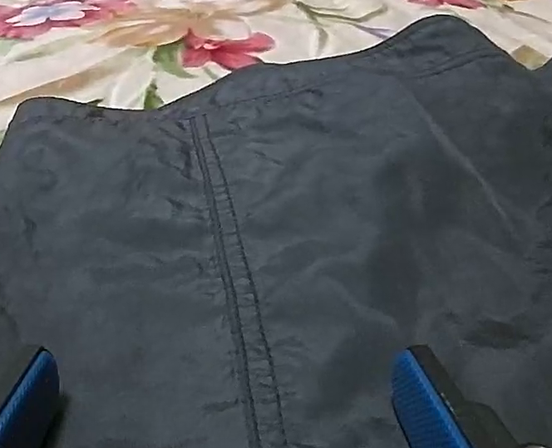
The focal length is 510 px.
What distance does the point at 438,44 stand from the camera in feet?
0.949

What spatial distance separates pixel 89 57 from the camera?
0.401 m

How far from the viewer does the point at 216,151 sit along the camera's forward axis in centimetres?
21.7

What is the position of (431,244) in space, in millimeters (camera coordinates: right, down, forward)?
(53, 7, 169)

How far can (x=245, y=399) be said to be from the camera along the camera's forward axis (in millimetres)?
123

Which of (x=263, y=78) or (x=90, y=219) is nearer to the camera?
(x=90, y=219)

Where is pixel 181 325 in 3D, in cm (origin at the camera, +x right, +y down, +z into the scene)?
(-2.6, 2.9, 14.2)

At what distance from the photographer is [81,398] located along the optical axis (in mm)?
120

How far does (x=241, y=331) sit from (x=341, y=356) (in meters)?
0.028

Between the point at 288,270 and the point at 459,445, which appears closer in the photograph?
the point at 459,445

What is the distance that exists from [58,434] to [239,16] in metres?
0.477

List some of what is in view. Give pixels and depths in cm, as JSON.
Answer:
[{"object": "large dark garment", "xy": [404, 205], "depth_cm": 17.9}, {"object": "floral bedspread", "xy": [71, 14], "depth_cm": 50.2}]

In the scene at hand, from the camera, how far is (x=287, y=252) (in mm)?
163

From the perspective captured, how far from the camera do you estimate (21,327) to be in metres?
0.136

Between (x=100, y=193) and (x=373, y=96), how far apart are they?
0.142 metres

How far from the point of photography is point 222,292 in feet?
0.495

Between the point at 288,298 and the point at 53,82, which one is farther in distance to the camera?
the point at 53,82

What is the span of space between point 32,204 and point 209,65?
0.838 ft
